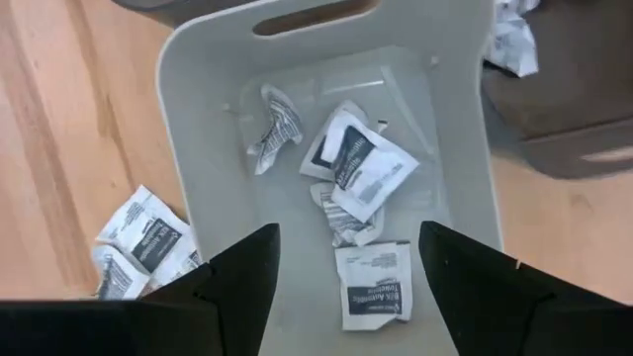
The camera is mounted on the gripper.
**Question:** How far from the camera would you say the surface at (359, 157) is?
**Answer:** 0.197 m

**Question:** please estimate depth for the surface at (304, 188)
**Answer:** 0.209 m

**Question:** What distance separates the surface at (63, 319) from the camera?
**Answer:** 0.034 m

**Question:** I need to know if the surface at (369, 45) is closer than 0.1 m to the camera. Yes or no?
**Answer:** No

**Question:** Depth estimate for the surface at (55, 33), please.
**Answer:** 0.211 m

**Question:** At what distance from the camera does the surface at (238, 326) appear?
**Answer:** 0.067 m

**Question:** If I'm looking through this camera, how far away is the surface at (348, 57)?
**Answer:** 0.196 m

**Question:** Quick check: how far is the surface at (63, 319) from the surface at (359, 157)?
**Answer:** 0.174 m

